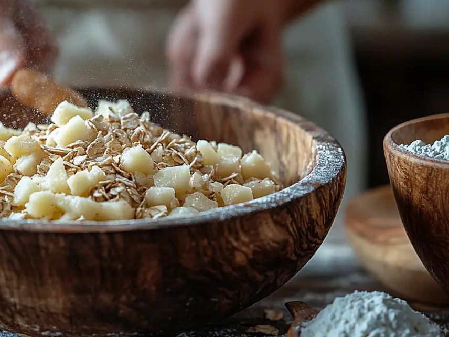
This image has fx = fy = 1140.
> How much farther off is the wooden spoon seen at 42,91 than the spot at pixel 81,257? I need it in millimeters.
168
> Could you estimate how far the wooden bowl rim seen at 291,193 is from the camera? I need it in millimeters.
581
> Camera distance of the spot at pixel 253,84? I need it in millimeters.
870
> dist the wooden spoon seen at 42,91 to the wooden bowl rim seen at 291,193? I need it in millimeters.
198
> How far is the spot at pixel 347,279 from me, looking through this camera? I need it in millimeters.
746
